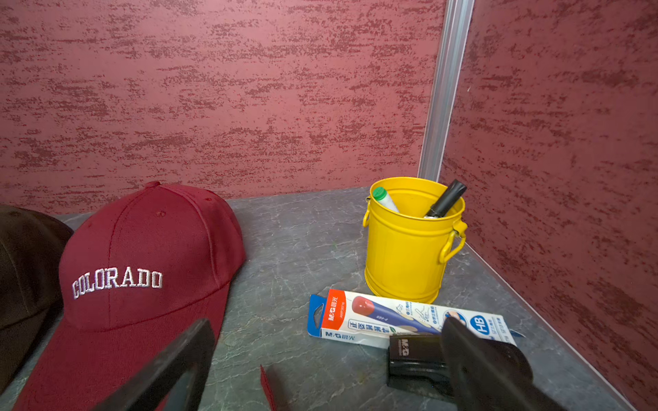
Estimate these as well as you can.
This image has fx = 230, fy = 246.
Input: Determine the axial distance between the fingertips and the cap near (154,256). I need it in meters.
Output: 0.115m
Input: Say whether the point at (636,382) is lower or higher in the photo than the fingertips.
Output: Lower
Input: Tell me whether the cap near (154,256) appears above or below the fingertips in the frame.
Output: Above
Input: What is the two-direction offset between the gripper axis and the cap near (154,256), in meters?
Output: Left: 0.171m / down: 0.056m
